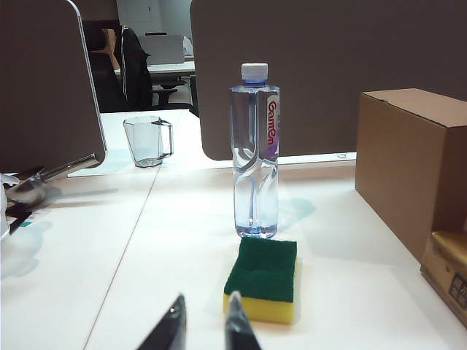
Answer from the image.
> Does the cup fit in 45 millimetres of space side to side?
no
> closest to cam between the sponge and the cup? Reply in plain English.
The sponge, it seems.
